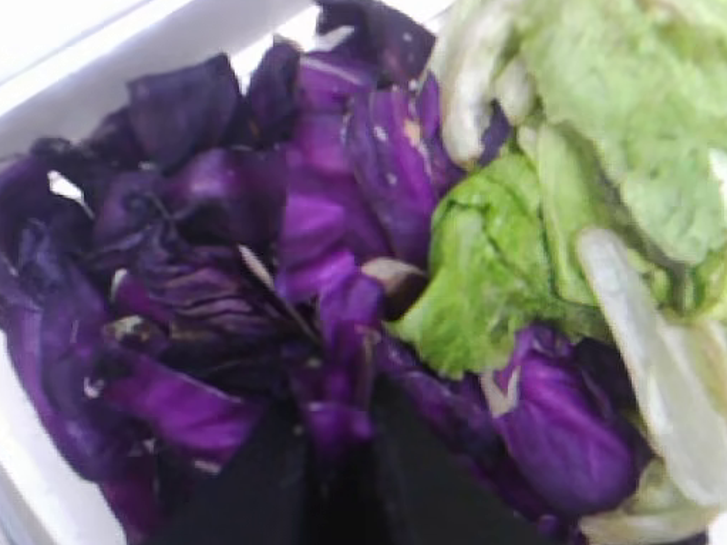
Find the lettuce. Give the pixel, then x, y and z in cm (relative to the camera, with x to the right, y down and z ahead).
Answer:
(616, 98), at (4.5, -3.1, 12.6)

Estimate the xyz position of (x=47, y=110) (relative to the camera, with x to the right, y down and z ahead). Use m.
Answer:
(-0.056, -0.029, 0.121)

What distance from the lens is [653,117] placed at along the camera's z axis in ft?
0.421

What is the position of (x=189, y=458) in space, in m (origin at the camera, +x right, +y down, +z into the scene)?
(-0.030, 0.032, 0.118)

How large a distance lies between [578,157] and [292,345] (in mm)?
63

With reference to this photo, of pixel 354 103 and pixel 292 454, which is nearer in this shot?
pixel 292 454

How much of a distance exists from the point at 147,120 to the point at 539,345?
0.085 meters

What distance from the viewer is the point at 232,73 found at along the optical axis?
0.130 meters

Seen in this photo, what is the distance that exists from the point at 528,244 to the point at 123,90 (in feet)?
0.261

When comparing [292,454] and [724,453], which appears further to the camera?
[724,453]

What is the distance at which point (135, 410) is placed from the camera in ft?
0.399

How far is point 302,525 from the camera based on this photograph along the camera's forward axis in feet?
0.279

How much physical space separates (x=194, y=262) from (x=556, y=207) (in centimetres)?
6.9

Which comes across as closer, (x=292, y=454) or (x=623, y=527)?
(x=292, y=454)

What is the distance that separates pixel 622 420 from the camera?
0.141 meters

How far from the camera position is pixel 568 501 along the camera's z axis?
0.138m

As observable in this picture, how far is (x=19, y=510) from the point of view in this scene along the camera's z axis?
0.154m

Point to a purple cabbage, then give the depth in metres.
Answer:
[202, 282], 0.125 metres

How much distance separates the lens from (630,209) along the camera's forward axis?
0.131m
